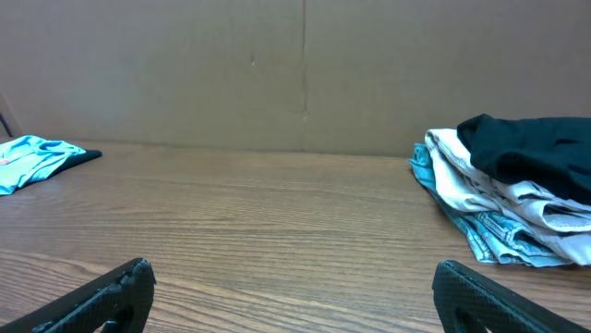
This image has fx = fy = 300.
Q: How far does the arm still need to advance before the fingertips are even with the black garment at column 530, row 154? Measure in meters.
A: ~0.21 meters
Q: How big is the sideways gap from the hand to the blue cloth at column 501, row 243, and which way? Measure in meters.
A: right by 0.23 meters
Q: how far till the fingertips are even with the blue cloth at column 501, row 243
Measure in meters.
A: ~0.19 meters
Q: Sideways distance, fingertips to the black garment at column 530, row 154? Measure in meters.
A: right by 0.24 meters
